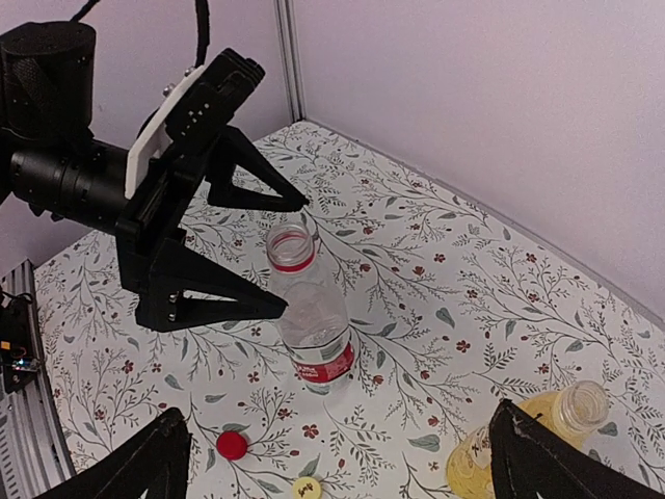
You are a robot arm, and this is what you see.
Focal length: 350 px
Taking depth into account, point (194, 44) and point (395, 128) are 44.3 centimetres apart.
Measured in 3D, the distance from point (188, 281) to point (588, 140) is 49.0 centimetres.
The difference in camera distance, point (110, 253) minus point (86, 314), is 9.3 centimetres.
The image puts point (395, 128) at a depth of 65.4 centimetres.
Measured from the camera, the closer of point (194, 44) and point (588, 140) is point (588, 140).
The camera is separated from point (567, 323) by 39.3 centimetres.
